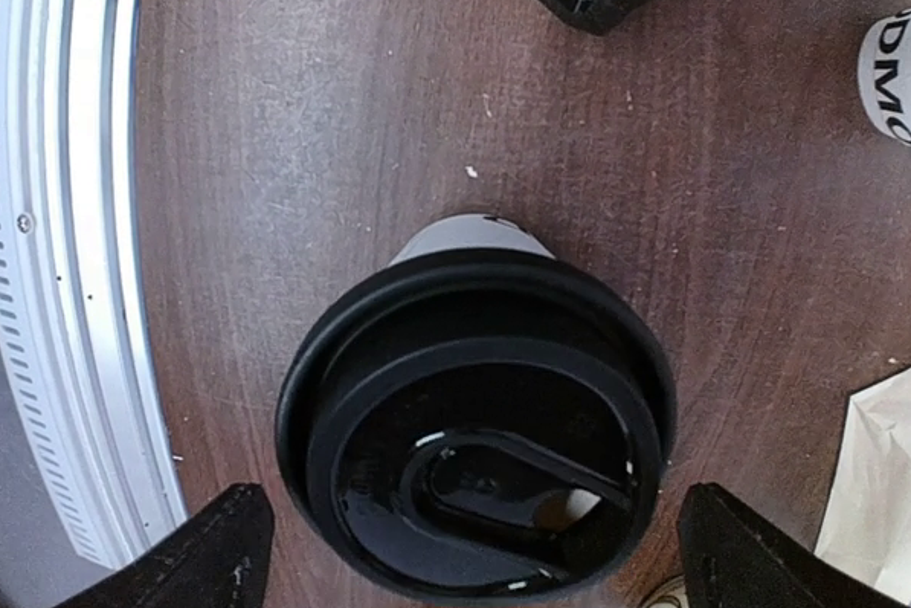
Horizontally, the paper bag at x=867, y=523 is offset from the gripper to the right.
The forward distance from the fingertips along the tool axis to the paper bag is 2.7 inches.
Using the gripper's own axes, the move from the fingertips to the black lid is 0.0 inches to the right, 1.1 inches up and 0.4 inches forward.
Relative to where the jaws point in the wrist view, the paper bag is 5.9 inches down.
